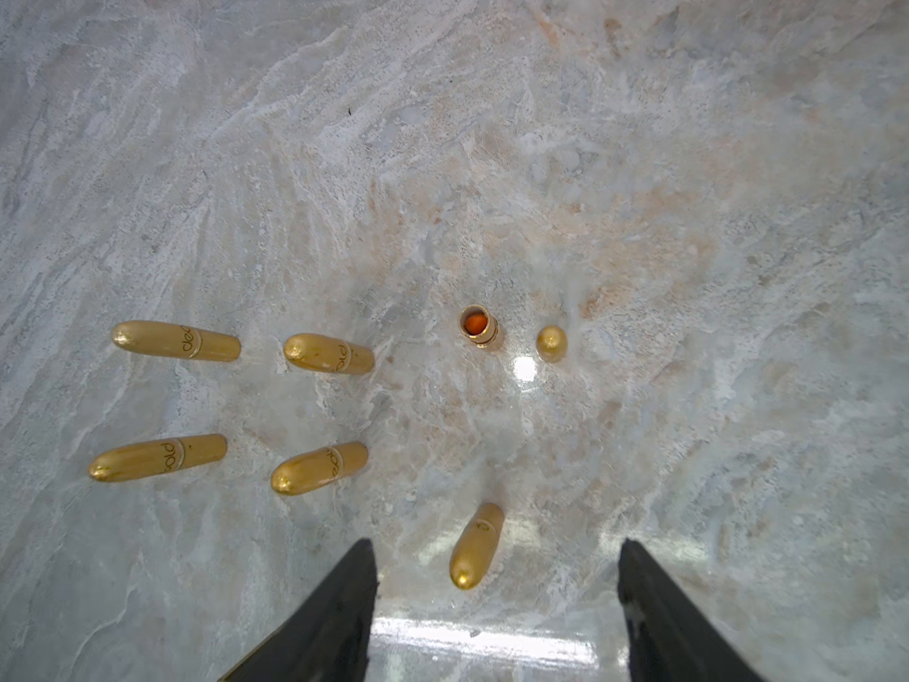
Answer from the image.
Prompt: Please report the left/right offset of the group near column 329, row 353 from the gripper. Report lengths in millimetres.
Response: 95 millimetres left.

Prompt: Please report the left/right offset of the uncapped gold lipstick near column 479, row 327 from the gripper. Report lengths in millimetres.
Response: 13 millimetres left.

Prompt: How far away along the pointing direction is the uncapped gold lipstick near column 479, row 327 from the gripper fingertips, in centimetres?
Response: 11.5 centimetres.

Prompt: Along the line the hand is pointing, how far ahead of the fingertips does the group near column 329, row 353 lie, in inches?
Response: 4.7 inches.

